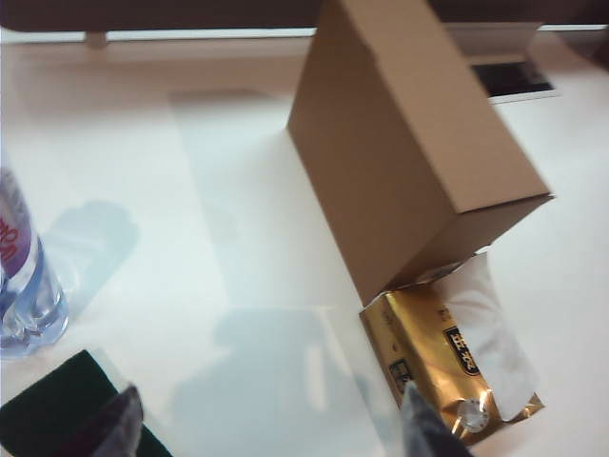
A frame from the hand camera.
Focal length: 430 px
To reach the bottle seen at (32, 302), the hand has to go left.
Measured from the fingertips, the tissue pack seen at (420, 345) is 28.3 centimetres away.
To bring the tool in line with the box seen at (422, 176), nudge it right.
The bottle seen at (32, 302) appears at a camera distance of 27.6 centimetres.
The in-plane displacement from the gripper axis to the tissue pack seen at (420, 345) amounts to 9.5 centimetres right and 17.6 centimetres down.
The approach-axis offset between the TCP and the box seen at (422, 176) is 22.1 centimetres.
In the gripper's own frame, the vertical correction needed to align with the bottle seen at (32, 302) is 9.5 centimetres down.
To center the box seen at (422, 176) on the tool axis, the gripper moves 8.4 centimetres right and 3.6 centimetres down.
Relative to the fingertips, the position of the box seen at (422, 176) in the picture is higher.
